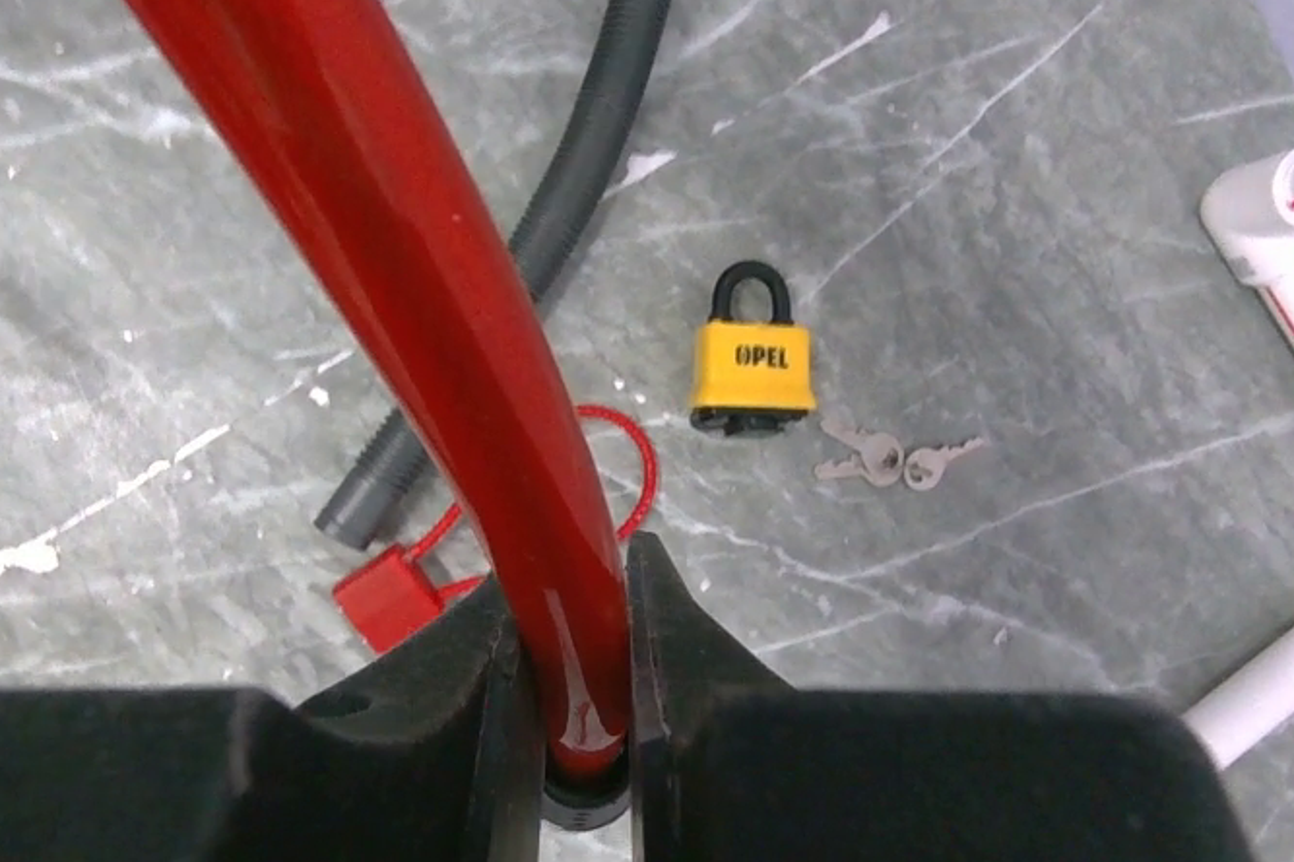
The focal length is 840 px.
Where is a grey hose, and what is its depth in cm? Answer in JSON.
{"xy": [388, 468], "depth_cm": 32.4}
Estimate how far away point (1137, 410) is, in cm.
38.5
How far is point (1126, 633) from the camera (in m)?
0.39
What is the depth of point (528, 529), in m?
0.09
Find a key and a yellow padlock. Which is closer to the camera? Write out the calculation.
Key: at (926, 463), depth: about 37.1 cm
Yellow padlock: at (755, 395), depth: about 33.3 cm
Compare the depths: 33.3 < 37.1
Closer: yellow padlock
